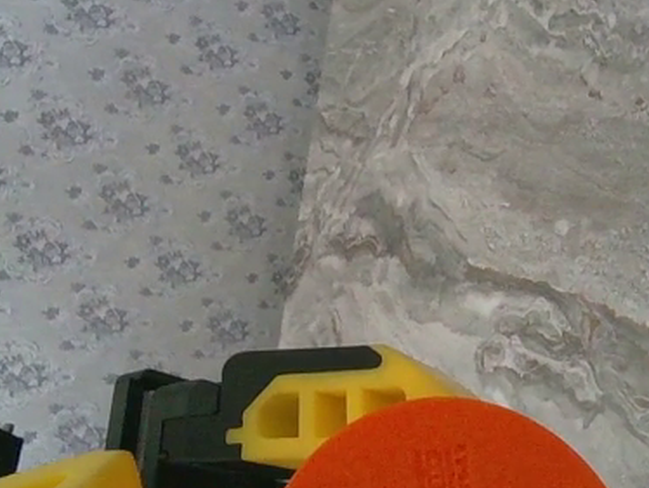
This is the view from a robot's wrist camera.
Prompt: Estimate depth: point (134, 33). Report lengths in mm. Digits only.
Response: 693

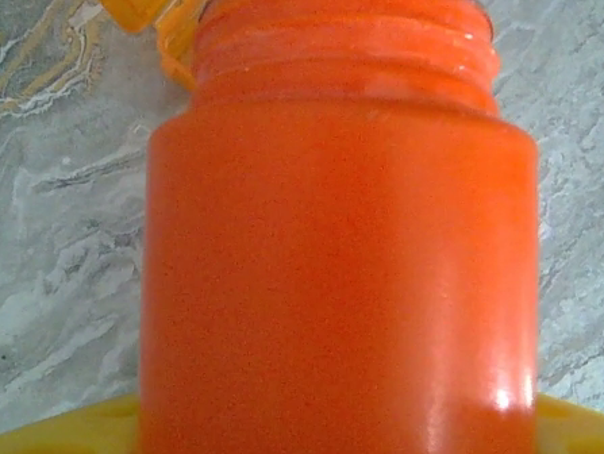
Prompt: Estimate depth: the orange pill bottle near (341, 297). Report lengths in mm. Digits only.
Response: 54

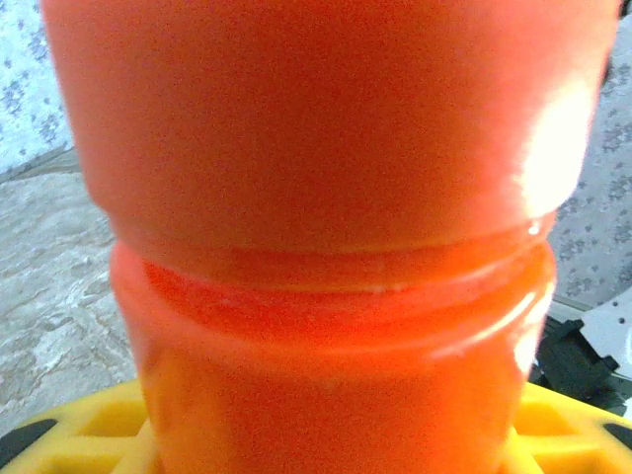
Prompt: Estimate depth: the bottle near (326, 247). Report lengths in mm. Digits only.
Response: 45

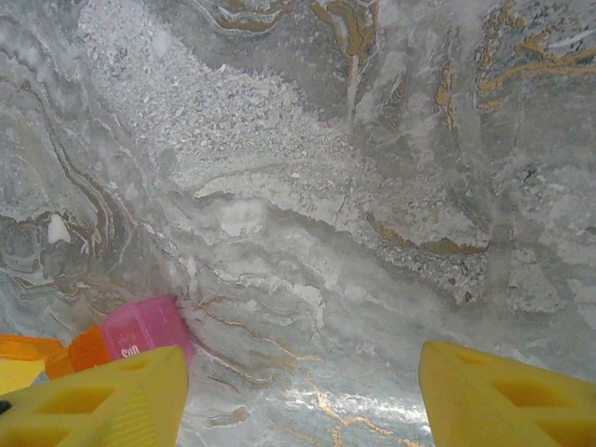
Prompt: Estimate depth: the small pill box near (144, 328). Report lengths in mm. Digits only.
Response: 154

